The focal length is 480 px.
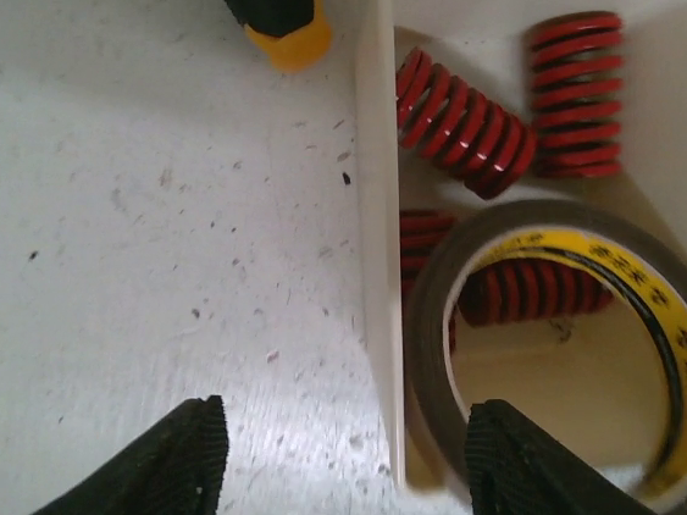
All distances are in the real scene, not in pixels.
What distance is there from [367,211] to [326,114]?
0.042 m

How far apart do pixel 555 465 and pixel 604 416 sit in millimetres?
120

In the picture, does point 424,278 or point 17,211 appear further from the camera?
point 17,211

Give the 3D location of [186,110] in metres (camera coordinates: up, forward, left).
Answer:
(0.052, 0.169, 0.056)

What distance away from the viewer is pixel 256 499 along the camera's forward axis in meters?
0.203

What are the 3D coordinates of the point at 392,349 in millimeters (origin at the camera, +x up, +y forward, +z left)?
(-24, 123, -13)

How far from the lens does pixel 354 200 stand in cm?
18.4

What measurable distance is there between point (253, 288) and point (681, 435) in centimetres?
14.7

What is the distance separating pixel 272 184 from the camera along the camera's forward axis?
179mm

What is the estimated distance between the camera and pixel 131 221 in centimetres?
17.4

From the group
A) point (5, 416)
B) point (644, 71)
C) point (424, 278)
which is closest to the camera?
point (424, 278)

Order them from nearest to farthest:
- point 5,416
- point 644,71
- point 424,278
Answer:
point 424,278 < point 644,71 < point 5,416

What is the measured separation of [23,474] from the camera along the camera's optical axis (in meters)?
0.186

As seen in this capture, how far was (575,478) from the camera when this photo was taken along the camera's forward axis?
0.060 metres

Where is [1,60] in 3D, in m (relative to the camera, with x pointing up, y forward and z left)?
(0.065, 0.157, 0.113)

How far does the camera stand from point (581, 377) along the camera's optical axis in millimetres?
182

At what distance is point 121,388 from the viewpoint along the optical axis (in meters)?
0.185

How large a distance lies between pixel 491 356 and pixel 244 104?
141 mm

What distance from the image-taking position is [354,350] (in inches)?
7.74

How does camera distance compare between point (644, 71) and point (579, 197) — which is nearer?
point (644, 71)

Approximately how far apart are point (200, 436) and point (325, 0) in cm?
15.1

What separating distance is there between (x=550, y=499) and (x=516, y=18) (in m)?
0.155

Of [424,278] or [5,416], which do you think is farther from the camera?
[5,416]
